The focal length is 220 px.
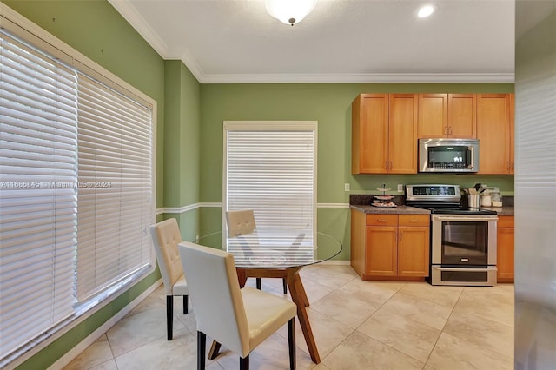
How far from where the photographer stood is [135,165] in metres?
2.21

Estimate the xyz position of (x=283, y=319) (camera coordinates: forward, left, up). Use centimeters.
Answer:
(133, -3, -81)

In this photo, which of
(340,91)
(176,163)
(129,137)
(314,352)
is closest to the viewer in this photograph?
(314,352)

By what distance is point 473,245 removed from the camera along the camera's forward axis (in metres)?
2.67

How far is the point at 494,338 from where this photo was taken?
5.87ft

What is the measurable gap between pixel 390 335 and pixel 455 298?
1.17 meters

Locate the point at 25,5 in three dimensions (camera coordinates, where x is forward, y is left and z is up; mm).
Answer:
(1250, 1427, 1014)

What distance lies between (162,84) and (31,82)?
4.95ft

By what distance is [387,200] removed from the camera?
323 cm

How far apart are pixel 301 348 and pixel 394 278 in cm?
172

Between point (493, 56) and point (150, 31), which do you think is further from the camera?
point (493, 56)

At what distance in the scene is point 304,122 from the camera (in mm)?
3328

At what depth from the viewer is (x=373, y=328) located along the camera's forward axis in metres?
1.88

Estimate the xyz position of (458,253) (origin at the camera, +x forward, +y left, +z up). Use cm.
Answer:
(267, -218, -82)

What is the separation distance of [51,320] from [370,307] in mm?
2514

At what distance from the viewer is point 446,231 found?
8.76 feet

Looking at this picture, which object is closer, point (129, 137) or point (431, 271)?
point (129, 137)

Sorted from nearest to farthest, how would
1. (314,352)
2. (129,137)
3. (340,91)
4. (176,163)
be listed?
(314,352), (129,137), (176,163), (340,91)

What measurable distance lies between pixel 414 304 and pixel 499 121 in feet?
8.89

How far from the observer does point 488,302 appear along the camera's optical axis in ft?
7.59

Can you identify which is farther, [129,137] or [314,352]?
[129,137]

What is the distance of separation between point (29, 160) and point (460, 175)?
455 cm

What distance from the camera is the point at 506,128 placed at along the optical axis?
9.74 feet
